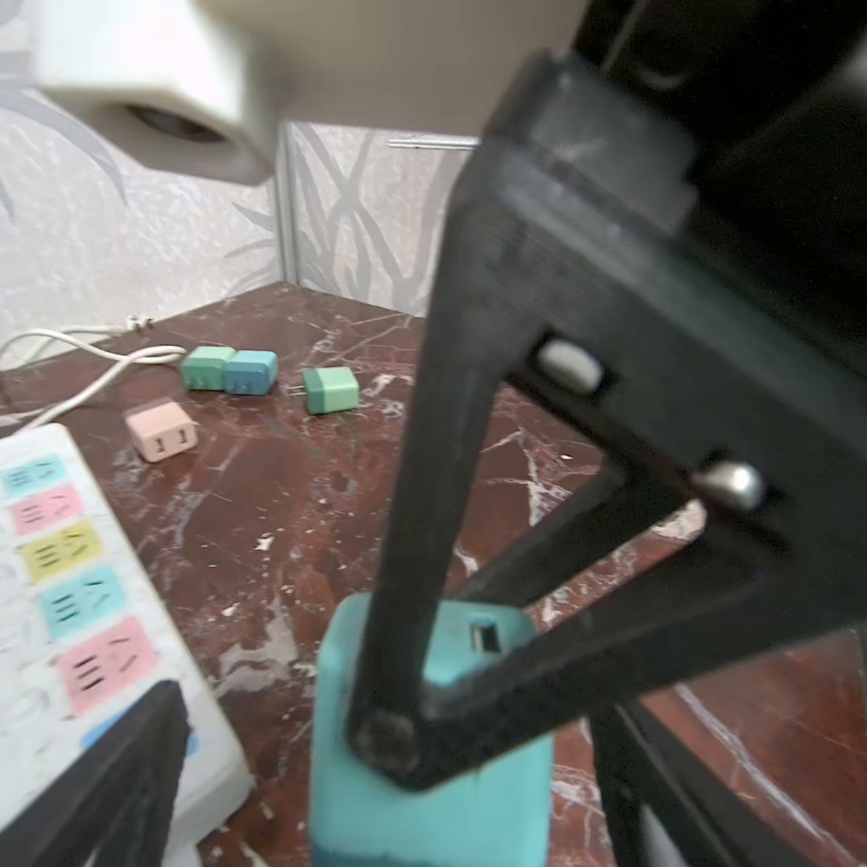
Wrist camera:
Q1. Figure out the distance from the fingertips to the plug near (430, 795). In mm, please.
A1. 16mm

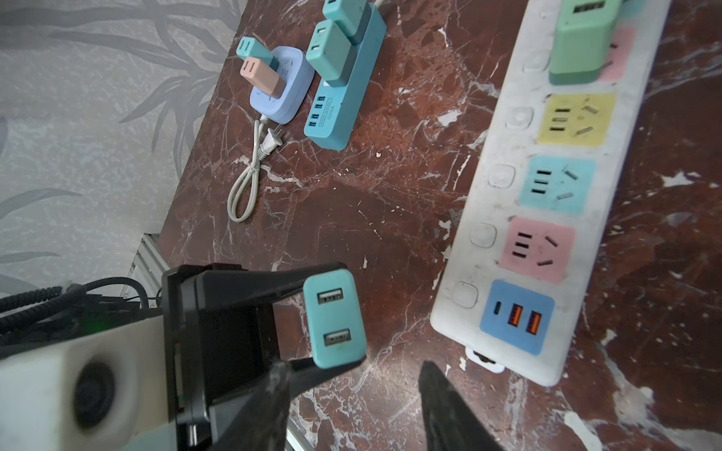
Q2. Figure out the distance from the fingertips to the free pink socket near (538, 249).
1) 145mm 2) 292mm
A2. 1) 145mm

